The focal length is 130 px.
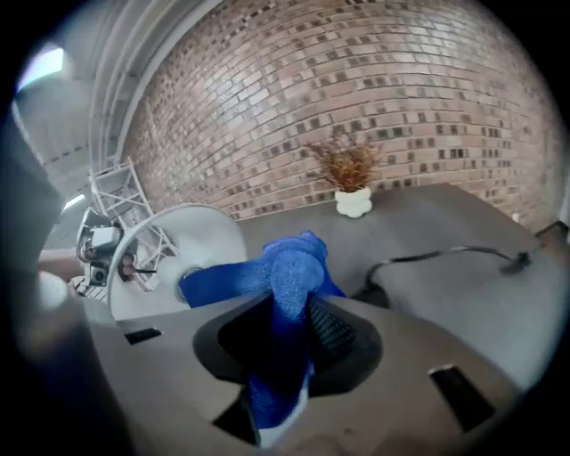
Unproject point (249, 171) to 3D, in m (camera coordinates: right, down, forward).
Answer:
(-0.215, -0.324, 0.759)

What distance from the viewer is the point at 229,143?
0.706 m

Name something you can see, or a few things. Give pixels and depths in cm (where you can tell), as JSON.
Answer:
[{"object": "shade", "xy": [192, 240]}, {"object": "cloth", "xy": [289, 286], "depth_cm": 10.0}]

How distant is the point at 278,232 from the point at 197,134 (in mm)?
919

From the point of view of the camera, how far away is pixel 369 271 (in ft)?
0.705

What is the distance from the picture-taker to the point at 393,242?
246 mm

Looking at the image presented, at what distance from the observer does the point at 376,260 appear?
228 mm

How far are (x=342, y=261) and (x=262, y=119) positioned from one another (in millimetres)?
744

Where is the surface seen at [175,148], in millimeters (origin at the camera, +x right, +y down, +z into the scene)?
(-930, -649, 842)

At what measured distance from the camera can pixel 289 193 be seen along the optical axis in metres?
0.754

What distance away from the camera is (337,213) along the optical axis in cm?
45.8

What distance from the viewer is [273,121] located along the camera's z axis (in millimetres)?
578

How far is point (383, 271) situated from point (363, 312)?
19.2 cm

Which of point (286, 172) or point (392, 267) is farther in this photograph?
point (286, 172)

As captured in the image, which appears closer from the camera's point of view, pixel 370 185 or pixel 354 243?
pixel 354 243

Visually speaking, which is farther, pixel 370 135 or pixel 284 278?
pixel 370 135

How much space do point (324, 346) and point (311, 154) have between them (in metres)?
0.698

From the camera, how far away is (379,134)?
457mm
